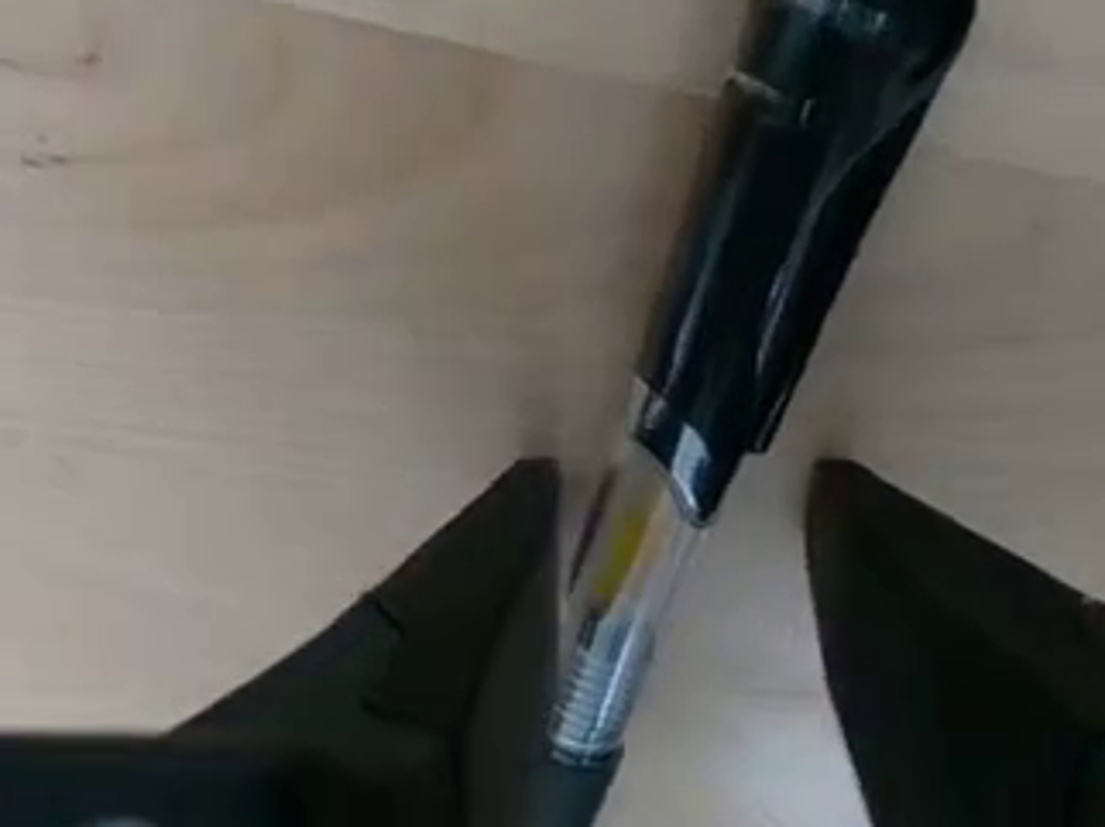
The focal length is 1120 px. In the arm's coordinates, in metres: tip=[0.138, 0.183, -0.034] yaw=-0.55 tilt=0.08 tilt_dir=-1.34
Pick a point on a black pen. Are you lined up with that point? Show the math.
Black pen: at (794, 204)
Spot straight below the gripper: (681, 499)
Offset right in the picture ≈ 0.004 m
Offset up in the picture ≈ 0.038 m
Picture right, in the arm's axes = (cos(yaw), sin(yaw)) = (cos(-0.55), sin(-0.55)) = (0.853, -0.523)
Picture up, in the arm's axes = (-sin(yaw), cos(yaw)) = (0.523, 0.853)
Move = offset right · picture right + offset up · picture up = 0.004 · (0.853, -0.523) + 0.038 · (0.523, 0.853) = (0.023, 0.030) m
Target = tip + move = (0.138, 0.183) + (0.023, 0.030) = (0.161, 0.213) m
Distance to move = √(0.023² + 0.030²) = 0.038 m
Lined up (within 0.02 m)? 0.038 ≥ 0.02, so no
